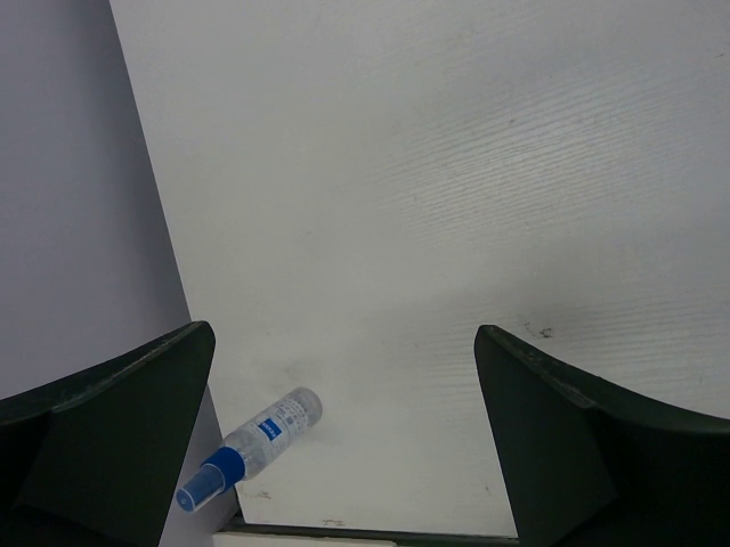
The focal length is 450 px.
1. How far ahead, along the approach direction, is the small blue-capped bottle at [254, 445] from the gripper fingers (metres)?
0.016 metres along the approach axis.
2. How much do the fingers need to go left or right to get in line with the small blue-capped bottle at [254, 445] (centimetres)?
About 6.2 centimetres to the left.
